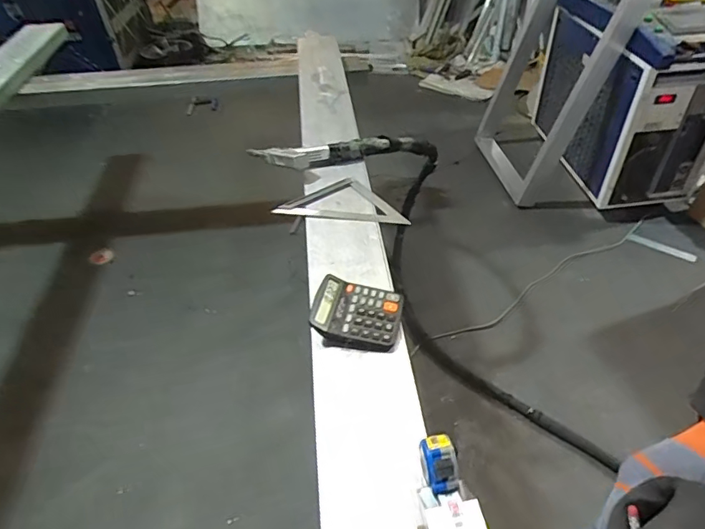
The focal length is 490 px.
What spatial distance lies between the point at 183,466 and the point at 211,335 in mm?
421

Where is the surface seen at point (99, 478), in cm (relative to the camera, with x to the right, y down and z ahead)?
(-64.7, 54.6, 128.5)

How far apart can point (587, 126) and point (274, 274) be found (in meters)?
1.333

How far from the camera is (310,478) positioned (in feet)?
4.103

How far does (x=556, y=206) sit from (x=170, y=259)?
1593mm

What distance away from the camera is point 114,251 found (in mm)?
2059

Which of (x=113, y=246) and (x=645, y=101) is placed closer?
(x=645, y=101)

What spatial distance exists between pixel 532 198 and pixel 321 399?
5.055 feet

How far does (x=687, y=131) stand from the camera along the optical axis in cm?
171.0

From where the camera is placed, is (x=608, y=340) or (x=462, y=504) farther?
(x=608, y=340)

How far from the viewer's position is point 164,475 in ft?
4.335

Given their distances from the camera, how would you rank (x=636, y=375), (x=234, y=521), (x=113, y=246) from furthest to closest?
(x=113, y=246)
(x=636, y=375)
(x=234, y=521)

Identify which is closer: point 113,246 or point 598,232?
point 598,232

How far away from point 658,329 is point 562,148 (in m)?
0.762

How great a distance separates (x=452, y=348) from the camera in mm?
1515

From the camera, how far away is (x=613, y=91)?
1726 mm

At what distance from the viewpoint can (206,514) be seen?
1.210 m

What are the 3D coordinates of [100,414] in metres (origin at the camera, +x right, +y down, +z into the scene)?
(-0.700, 0.417, 1.393)

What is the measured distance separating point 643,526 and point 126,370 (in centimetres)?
148.1

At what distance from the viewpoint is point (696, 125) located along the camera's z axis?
170.5 centimetres

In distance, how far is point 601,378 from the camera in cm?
139.1

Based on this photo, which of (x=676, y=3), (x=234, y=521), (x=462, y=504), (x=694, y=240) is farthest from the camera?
(x=694, y=240)

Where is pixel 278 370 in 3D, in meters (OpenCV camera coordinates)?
(-0.237, 0.339, 1.582)
